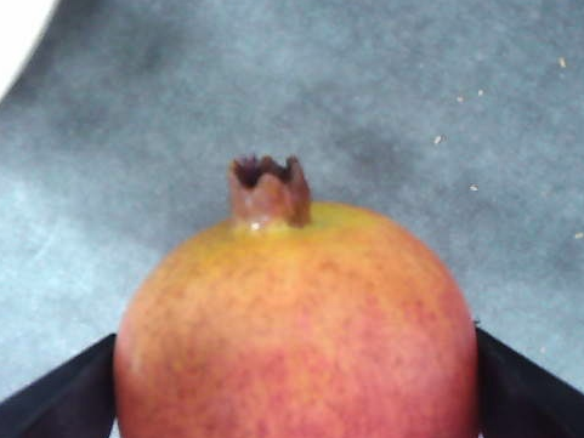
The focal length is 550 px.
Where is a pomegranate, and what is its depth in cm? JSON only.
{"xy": [296, 354], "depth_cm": 8.6}
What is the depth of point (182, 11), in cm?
12.8
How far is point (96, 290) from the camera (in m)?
0.155
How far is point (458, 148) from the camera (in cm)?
13.8
